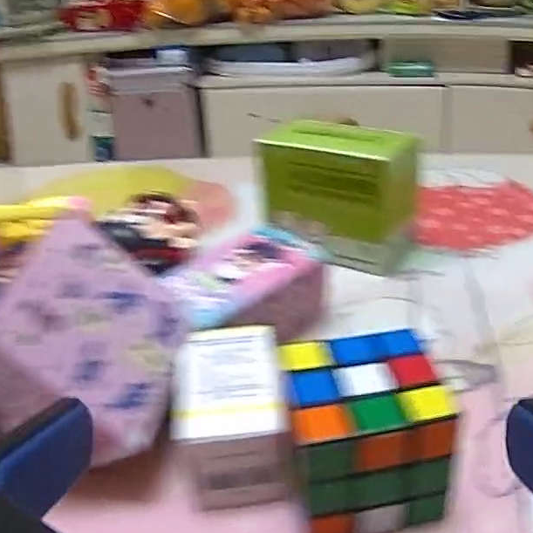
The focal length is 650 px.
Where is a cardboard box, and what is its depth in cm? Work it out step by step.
Pixel: (341, 187)
Opposite edges: (261, 185), (415, 206)
Size in pixels = √((415 − 261)² + (206 − 185)²) = 155 px
Actual size ≈ 8.6 cm
Distance from the camera = focal length × actual size / size in pixels = 650 × 8.6 / 155 = 36.1 cm
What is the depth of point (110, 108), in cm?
137.6
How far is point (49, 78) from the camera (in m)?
1.380
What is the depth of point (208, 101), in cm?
135.1
